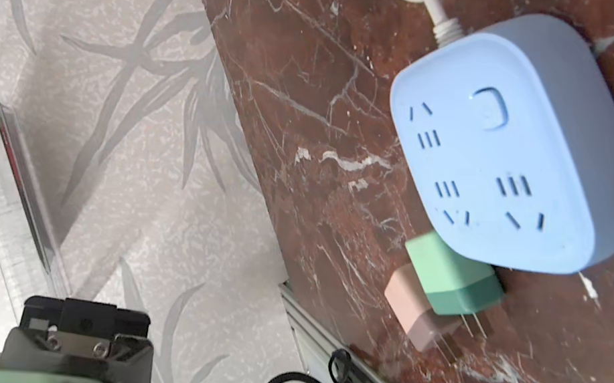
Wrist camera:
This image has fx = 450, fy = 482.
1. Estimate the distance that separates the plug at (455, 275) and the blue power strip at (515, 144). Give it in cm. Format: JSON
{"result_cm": 10.5}
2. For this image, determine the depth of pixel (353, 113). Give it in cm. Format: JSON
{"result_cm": 36.8}
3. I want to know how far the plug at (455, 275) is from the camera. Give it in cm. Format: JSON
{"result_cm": 28.1}
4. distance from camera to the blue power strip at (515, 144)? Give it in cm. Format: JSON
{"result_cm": 19.6}
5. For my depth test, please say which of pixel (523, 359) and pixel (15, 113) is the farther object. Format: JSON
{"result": "pixel (15, 113)"}
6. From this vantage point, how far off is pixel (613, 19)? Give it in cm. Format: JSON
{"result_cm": 17.8}
